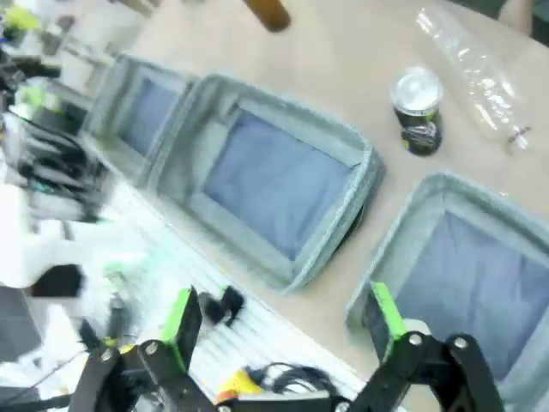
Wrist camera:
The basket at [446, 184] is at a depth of 32.9 centimeters.
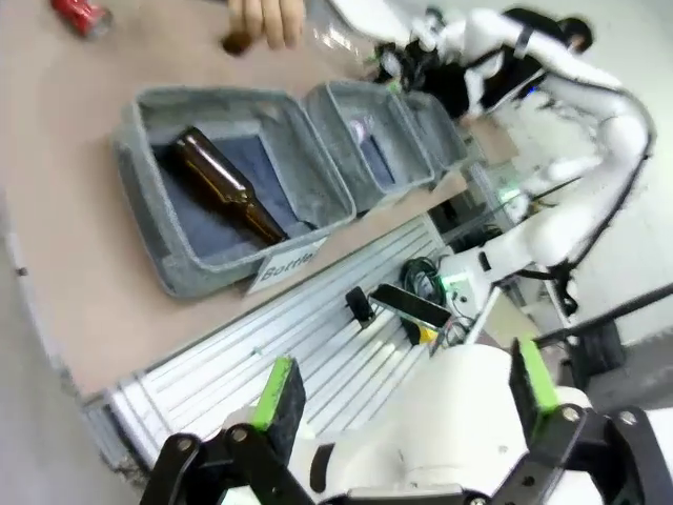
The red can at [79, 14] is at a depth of 36.3 centimeters.
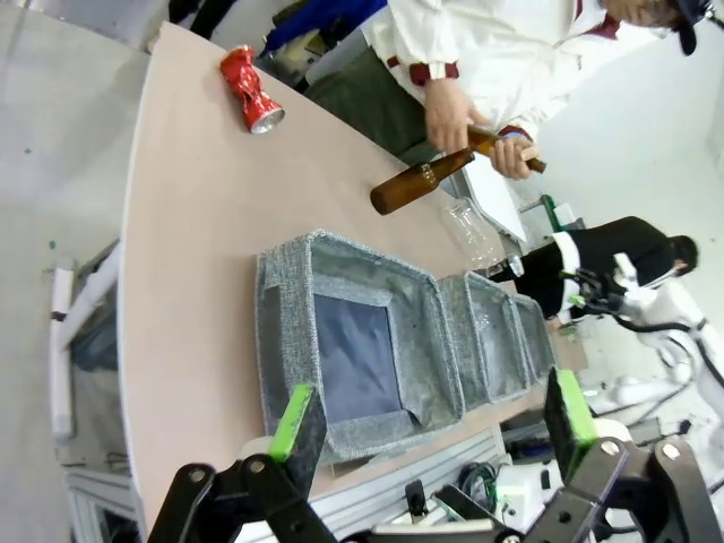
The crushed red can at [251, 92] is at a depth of 48.6 centimeters.
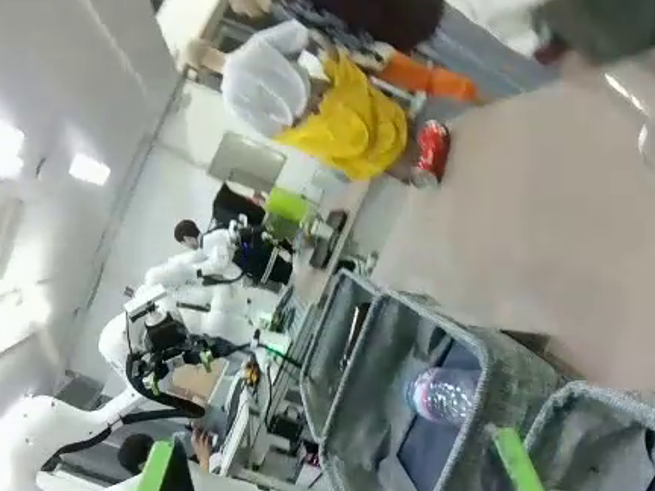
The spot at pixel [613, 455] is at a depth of 28.7 centimeters.
